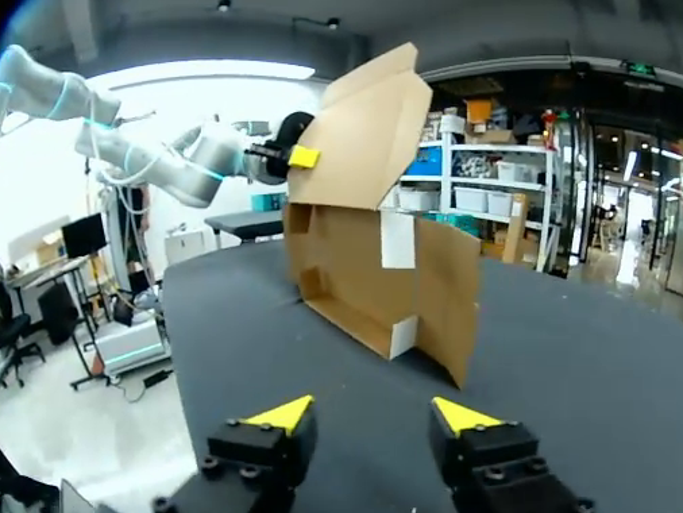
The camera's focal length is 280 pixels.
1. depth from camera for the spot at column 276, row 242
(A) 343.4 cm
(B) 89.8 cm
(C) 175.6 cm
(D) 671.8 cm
B
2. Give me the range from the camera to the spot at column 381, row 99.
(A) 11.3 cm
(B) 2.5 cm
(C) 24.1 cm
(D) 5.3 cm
C
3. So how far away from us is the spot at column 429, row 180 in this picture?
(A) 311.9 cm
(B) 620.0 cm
A
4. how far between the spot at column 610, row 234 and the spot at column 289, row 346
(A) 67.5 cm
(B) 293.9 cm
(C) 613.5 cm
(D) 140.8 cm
C
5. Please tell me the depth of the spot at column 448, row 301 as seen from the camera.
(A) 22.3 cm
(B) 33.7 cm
A
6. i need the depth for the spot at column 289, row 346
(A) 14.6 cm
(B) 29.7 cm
B
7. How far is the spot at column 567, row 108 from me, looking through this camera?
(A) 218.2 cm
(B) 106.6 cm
A
